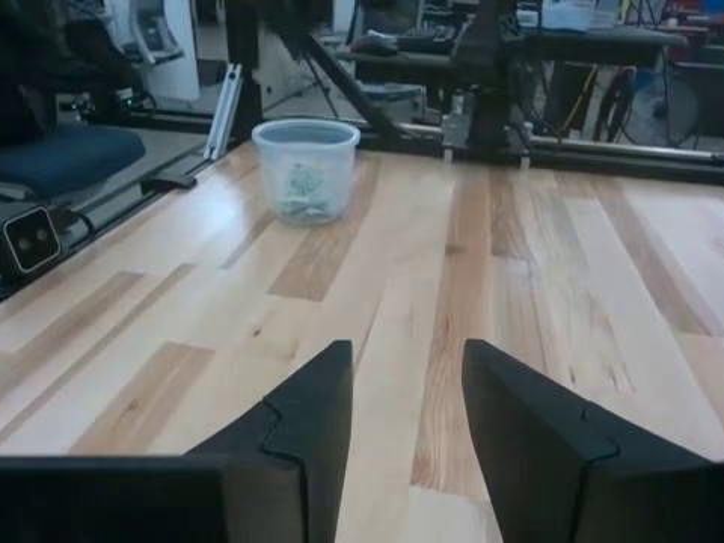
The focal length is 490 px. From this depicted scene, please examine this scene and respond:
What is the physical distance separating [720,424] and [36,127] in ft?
5.512

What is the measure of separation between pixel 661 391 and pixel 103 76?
844 mm

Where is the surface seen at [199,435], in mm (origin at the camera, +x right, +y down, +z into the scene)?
(-87, 88, 260)

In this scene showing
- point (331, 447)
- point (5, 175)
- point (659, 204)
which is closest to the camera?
point (331, 447)

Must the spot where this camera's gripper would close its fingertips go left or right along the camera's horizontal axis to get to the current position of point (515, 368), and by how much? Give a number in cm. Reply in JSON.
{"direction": "right", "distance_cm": 1.7}

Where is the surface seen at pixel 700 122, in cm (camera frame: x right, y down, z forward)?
(235.4, -103.3, 337.1)

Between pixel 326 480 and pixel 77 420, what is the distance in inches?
9.82

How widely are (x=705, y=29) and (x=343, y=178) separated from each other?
3905 mm

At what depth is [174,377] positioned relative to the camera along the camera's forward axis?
29.6cm

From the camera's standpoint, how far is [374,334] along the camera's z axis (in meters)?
0.343

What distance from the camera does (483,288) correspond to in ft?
1.317

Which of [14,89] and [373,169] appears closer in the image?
[373,169]

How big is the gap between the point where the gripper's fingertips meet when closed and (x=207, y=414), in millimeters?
201

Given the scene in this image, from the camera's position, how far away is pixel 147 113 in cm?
80.6

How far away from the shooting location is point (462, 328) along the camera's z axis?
0.353 metres

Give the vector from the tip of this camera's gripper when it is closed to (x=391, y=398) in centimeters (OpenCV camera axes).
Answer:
(0.7, 5.6, 18.0)

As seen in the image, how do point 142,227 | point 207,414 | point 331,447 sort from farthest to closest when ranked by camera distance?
point 142,227
point 207,414
point 331,447

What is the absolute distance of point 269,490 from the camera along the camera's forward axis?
45mm

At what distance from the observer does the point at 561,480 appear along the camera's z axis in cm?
6.4

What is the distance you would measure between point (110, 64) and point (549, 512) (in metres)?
0.892

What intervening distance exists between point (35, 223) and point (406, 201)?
14.03 inches

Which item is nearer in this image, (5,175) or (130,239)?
(130,239)

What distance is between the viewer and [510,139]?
68.3 cm

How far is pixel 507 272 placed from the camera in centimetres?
42.5

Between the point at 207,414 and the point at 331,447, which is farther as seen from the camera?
the point at 207,414

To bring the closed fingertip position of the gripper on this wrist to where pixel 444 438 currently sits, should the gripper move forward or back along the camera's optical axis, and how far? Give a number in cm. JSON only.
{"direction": "forward", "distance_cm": 15.6}

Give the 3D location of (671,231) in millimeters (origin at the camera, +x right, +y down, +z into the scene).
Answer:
(330, -42, 516)
